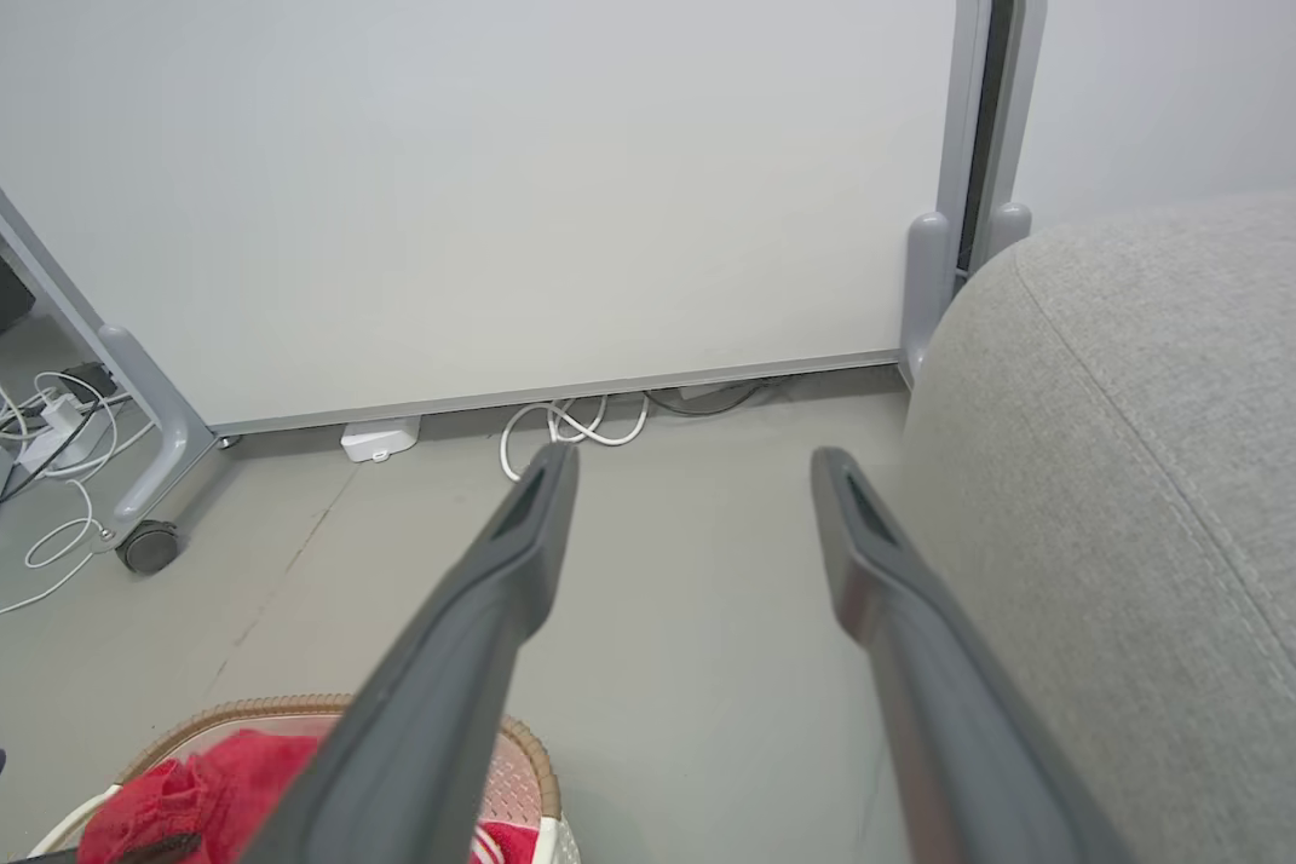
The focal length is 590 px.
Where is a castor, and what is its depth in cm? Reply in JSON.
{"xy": [150, 546], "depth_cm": 69.2}
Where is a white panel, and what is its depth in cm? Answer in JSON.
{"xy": [534, 182], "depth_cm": 57.7}
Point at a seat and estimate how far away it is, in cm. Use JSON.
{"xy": [1238, 485], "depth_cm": 17.6}
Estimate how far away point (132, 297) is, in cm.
66.1
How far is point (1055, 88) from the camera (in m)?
0.52
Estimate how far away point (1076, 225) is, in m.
0.34
